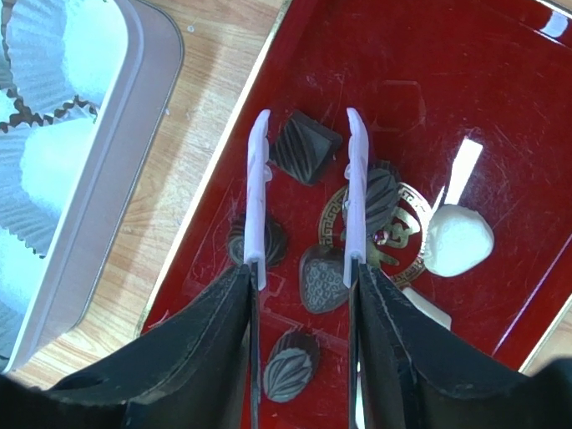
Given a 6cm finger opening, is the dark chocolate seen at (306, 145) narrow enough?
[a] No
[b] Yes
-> b
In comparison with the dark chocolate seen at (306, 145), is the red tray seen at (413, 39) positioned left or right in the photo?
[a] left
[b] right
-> b
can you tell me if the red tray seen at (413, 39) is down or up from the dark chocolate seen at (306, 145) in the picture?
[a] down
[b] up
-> b
